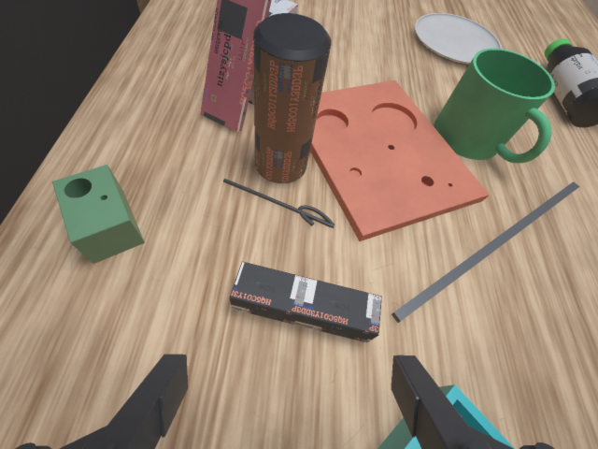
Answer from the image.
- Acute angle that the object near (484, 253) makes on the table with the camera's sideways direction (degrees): 33 deg
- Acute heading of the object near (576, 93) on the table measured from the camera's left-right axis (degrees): 87 deg
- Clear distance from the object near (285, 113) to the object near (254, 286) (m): 0.098 m
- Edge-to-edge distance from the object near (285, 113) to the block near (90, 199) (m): 0.118 m
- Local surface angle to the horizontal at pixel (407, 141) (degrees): 0 deg
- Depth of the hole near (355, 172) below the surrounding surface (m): 0.004 m
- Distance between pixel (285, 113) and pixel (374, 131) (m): 0.148 m
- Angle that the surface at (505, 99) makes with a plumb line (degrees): 1 deg
